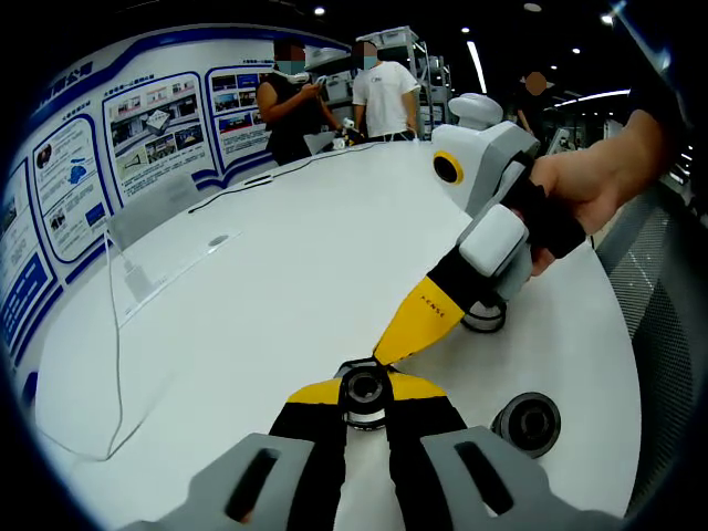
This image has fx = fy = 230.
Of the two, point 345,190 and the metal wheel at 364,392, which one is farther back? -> point 345,190
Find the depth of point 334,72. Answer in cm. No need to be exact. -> approx. 215 cm
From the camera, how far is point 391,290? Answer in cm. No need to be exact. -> approx. 21 cm
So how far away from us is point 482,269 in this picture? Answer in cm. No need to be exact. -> approx. 9 cm
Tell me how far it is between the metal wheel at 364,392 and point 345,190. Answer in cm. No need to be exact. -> approx. 44 cm
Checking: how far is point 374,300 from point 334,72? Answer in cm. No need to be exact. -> approx. 321 cm
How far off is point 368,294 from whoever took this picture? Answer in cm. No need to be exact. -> approx. 21 cm
